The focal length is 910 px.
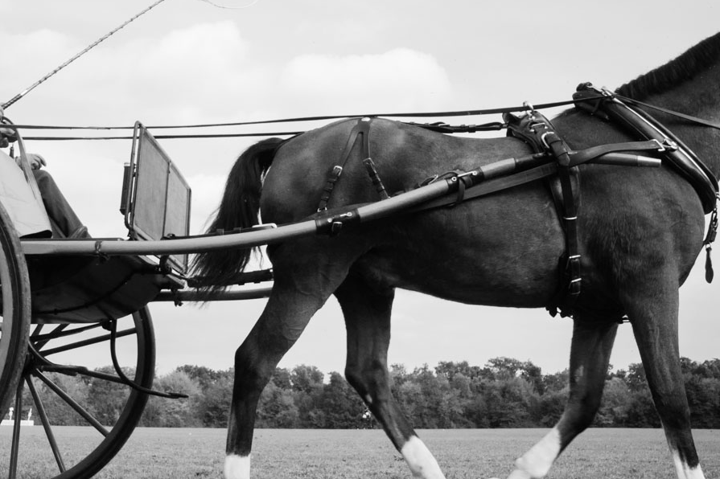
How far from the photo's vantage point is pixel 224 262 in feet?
20.0

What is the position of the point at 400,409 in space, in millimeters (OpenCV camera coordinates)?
(268, 1173, 6499)

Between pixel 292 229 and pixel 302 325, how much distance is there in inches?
28.8

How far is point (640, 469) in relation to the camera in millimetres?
12020

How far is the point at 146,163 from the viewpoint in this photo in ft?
19.0

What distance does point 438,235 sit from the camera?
5.58 metres

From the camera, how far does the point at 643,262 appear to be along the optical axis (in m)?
5.59

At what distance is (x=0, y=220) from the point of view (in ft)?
15.6

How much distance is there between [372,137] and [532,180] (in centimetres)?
103

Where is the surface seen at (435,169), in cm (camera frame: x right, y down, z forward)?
(46, -44, 571)

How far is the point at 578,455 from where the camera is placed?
16.6 metres

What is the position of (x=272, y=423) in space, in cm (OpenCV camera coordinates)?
(-420, 866, 4380)

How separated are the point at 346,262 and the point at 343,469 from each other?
20.3 feet

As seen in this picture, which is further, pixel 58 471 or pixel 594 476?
pixel 594 476

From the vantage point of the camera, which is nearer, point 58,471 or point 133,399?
point 133,399

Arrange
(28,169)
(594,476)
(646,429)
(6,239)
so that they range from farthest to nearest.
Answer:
(646,429), (594,476), (28,169), (6,239)

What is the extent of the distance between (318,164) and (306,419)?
3608cm

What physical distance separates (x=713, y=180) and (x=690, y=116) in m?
0.47

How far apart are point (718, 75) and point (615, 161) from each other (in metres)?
1.31

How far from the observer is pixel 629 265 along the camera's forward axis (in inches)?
220

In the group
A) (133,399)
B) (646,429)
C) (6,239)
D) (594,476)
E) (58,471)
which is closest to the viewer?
(6,239)

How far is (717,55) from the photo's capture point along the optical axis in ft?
21.1

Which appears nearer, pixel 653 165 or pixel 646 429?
pixel 653 165
